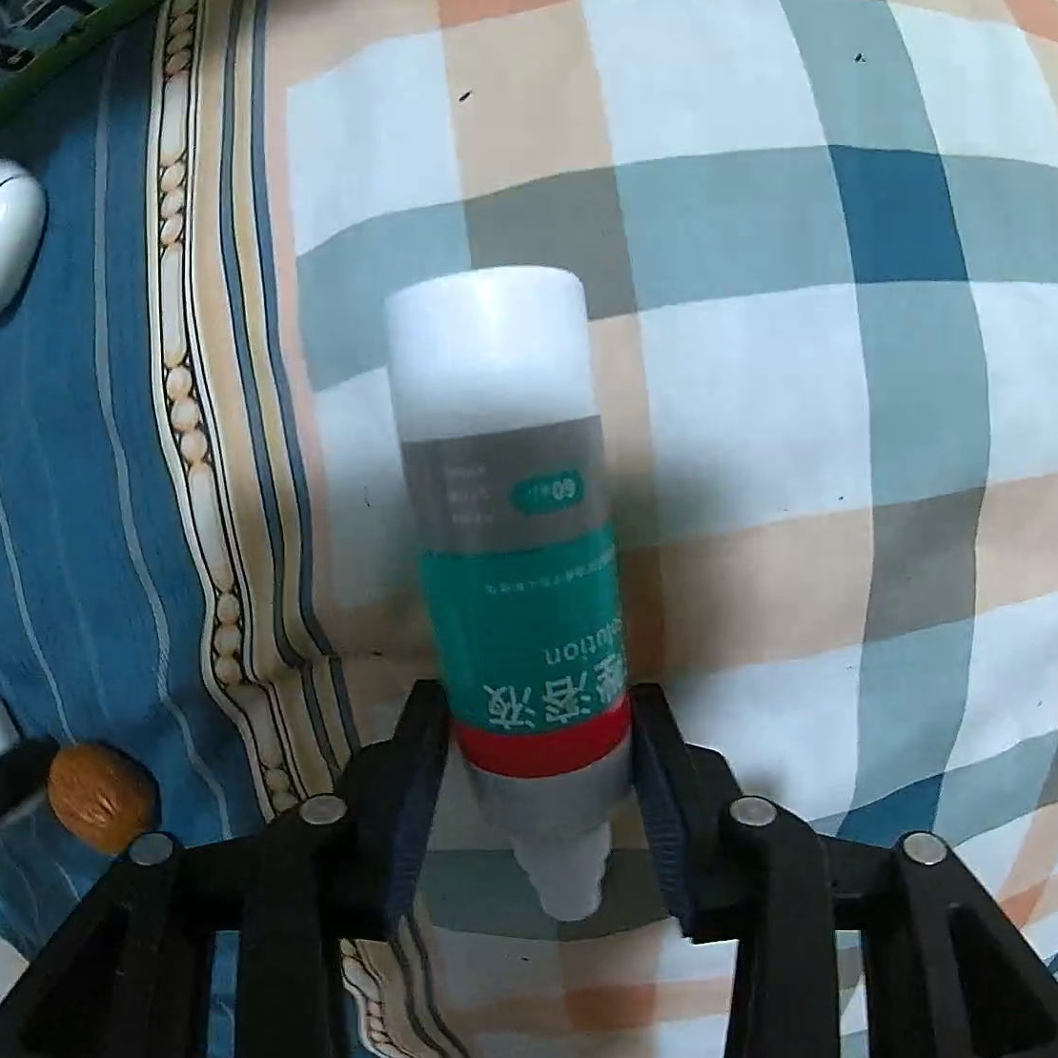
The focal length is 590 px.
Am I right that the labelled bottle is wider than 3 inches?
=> no
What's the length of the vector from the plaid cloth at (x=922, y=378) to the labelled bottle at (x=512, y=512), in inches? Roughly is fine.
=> about 3 inches
